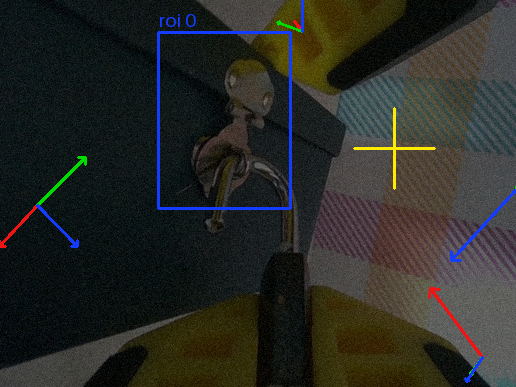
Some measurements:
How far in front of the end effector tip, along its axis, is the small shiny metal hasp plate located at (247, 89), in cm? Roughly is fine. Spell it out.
Two centimetres.
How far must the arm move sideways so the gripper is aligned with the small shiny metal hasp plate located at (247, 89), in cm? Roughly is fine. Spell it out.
One centimetre left.
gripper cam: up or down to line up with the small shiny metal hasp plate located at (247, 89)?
Up.
